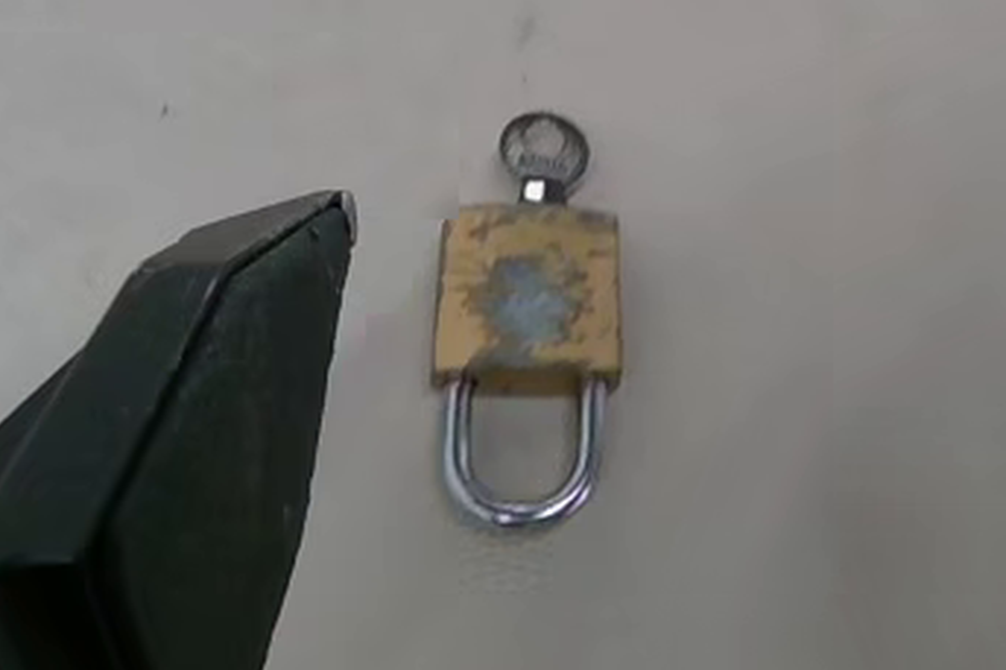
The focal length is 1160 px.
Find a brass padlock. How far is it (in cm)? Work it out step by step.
Location: (533, 261)
Opposite edges: (437, 320), (618, 320)
Size in the image = 618 - 437 = 181 px
Actual size ~ 2.2 cm
Depth = focal length * actual size / size in the image = 1160 * 2.2 / 181 = 14.1 cm
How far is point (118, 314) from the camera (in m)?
0.072
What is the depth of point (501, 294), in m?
0.142
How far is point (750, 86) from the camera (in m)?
0.175
